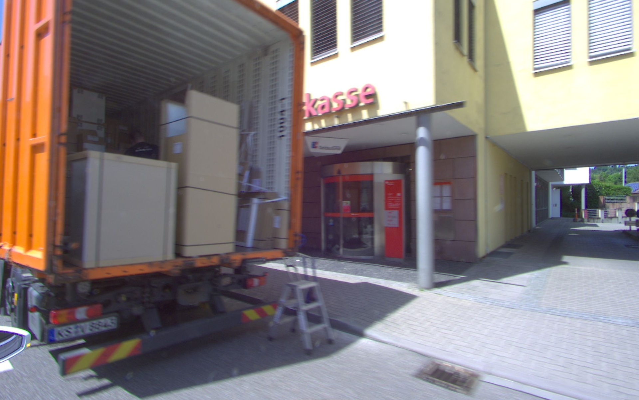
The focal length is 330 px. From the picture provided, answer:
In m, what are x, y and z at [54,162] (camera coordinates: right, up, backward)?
(-1.95, 0.31, -2.40)

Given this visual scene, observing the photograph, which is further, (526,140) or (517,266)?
(526,140)

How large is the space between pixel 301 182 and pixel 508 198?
32.1 feet

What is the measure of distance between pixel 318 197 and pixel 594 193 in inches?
1364

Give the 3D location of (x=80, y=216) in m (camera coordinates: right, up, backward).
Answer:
(-2.29, -0.09, -3.13)

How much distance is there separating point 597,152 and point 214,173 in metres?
13.6

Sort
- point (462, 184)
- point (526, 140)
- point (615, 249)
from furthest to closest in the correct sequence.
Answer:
point (615, 249)
point (526, 140)
point (462, 184)

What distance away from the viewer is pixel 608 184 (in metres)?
34.1

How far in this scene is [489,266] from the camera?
767 centimetres

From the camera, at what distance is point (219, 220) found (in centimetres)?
353

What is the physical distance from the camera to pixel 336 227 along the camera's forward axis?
11079mm

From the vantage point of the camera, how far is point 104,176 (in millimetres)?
2668

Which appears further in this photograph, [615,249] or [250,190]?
[615,249]

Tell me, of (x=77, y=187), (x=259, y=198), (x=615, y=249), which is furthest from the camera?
(x=615, y=249)

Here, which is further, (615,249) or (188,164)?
(615,249)

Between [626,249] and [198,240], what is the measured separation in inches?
508

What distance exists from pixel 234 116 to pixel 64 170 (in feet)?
5.63

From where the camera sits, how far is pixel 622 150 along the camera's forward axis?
1103 cm

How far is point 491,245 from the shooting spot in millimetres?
8931

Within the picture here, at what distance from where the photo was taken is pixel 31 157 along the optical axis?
261 cm

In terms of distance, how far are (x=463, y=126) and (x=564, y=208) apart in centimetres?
3652

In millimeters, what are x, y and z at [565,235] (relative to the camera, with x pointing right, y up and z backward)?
(11493, -1309, -15279)

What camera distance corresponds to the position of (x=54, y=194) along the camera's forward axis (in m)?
2.40
